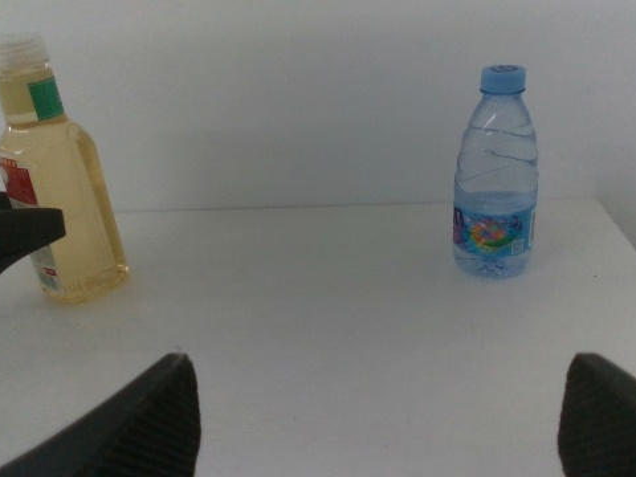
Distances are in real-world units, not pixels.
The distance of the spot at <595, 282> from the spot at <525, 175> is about 111 millimetres.
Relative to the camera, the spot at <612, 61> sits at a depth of 551 millimetres.
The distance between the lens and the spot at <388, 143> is 618 millimetres.
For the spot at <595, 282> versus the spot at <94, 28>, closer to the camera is the spot at <595, 282>.
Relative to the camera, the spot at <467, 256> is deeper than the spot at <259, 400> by 105 millimetres.
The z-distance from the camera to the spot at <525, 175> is 448 millimetres.
